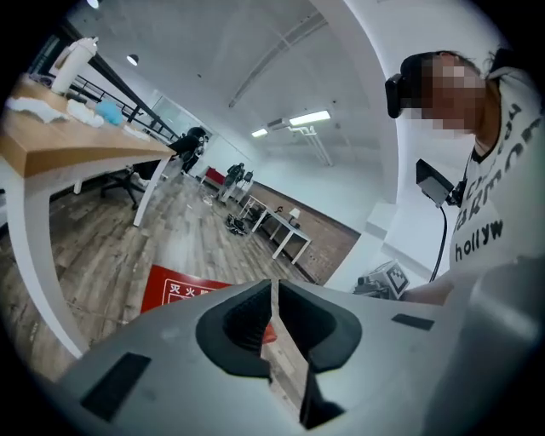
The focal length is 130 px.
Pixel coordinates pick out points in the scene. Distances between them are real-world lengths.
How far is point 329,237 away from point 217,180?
15.266 ft

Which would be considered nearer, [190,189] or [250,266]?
[250,266]

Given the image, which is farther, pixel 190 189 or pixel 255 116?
pixel 255 116

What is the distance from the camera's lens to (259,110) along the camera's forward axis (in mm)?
3754

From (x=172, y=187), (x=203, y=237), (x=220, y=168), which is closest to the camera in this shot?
(x=203, y=237)

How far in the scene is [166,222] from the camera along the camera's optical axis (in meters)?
1.23

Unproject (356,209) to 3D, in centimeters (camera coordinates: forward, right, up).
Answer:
(249.4, 172.6, 17.7)

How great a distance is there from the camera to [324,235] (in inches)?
111.24

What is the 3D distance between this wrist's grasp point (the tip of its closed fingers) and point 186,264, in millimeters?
1217

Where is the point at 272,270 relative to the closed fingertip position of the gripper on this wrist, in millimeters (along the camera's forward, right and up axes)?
(1902, -63, -812)

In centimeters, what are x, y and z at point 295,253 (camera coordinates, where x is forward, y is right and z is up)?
(311.3, 48.5, -89.5)

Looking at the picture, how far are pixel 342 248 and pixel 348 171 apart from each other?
193.6 cm

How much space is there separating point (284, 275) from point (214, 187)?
15.491 ft

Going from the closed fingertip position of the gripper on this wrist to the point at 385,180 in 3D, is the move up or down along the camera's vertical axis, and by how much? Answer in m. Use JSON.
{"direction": "up", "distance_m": 0.599}

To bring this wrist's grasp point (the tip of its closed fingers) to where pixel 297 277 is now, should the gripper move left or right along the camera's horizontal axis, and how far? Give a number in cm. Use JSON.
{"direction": "right", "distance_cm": 43.1}

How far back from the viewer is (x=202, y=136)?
113.7 cm

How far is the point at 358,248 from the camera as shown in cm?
208.3

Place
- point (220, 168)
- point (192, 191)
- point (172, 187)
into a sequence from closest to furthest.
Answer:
point (172, 187) → point (192, 191) → point (220, 168)

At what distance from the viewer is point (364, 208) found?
2388mm

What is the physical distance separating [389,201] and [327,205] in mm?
1389

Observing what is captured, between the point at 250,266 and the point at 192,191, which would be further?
the point at 192,191

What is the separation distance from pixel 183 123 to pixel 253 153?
3.45 metres

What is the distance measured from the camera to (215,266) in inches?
48.23

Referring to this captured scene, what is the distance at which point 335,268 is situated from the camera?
235.8 centimetres

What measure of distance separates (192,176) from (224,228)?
375.4cm

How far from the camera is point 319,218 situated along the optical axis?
10.116 feet

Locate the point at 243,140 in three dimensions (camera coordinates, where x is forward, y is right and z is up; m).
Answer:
(5.238, -1.419, 3.450)
